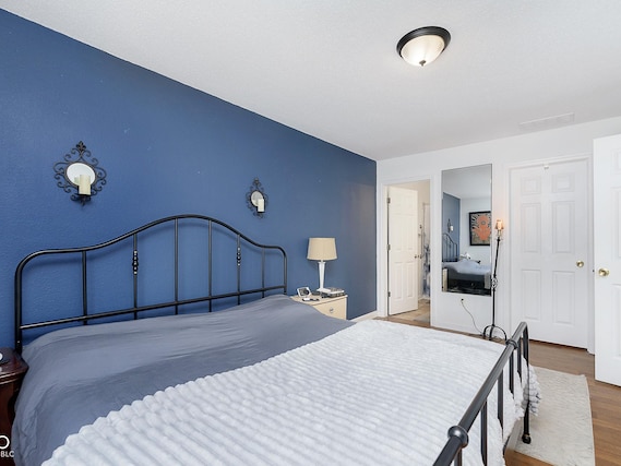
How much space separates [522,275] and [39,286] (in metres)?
4.56

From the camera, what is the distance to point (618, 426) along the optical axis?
77.7 inches

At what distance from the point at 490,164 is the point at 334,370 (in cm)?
357

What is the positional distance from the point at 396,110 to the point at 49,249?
2.88 metres

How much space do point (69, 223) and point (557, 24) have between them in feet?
10.1

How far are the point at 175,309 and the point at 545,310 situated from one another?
399 centimetres

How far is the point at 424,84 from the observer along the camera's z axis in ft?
7.86

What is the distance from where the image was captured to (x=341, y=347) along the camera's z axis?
1.70 m

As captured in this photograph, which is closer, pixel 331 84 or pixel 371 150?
pixel 331 84

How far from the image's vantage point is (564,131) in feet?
10.9

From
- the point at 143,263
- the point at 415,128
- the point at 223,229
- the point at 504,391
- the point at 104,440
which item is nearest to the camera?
the point at 104,440

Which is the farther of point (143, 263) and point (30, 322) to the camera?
point (143, 263)

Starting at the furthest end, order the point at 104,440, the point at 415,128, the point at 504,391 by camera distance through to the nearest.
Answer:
the point at 415,128, the point at 504,391, the point at 104,440

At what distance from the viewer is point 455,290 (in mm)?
4125

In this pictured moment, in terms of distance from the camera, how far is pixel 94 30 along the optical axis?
1804 mm

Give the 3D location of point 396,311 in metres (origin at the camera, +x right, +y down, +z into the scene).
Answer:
(1.39, 1.26, 4.87)

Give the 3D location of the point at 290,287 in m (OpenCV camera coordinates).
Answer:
(-0.21, 0.60, 3.32)

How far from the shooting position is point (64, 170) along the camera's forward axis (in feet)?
6.05

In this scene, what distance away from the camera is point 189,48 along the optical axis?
1.97 metres

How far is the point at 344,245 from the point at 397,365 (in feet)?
8.99

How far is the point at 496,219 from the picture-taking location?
379cm

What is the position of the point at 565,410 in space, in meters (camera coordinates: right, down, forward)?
(1.83, 1.28, 2.16)

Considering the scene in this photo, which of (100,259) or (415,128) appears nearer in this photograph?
(100,259)
